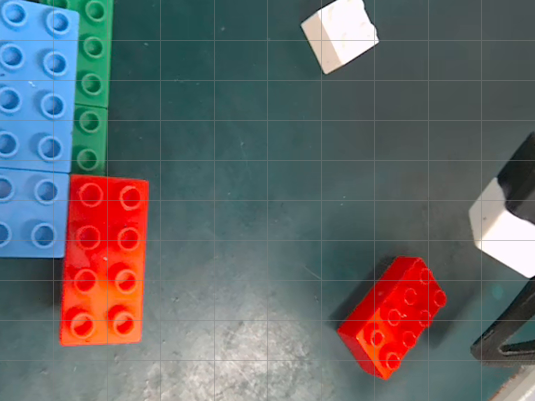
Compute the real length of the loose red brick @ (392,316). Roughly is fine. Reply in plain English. In real life, the loose red brick @ (392,316) is about 0.07 m long.
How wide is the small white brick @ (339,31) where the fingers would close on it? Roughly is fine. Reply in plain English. Measured across, the small white brick @ (339,31) comes to 0.04 m.
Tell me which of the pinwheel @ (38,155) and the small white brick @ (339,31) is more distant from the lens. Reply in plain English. In terms of distance to the camera, between the pinwheel @ (38,155) and the small white brick @ (339,31) the larger belongs to the small white brick.
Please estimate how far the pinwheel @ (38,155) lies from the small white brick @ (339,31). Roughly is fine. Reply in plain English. distance from the pinwheel @ (38,155) to the small white brick @ (339,31) is roughly 0.18 m
